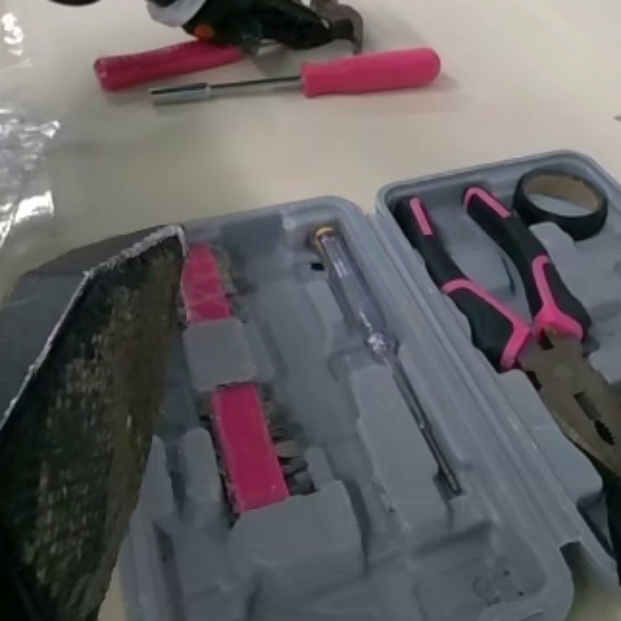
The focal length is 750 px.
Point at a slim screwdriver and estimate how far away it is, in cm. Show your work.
Location: (391, 70)
Edge pixels: (155, 102), (439, 64)
Size in the image = √((439 − 155)² + (102 − 64)²) = 287 px
Actual size ≈ 17.0 cm
Distance = focal length × actual size ÷ size in the image = 750 × 17.0 ÷ 287 = 44.4 cm
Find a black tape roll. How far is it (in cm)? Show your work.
Location: (545, 183)
Edge pixels: (516, 186), (607, 218)
Size in the image = √((607 − 516)² + (218 − 186)²) = 96 px
Actual size ≈ 4.4 cm
Distance = focal length × actual size ÷ size in the image = 750 × 4.4 ÷ 96 = 34.4 cm
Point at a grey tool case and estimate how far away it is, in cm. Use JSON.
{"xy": [373, 568], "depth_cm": 22.1}
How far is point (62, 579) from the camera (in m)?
0.063
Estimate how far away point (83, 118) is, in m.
0.427
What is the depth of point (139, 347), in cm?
8.2
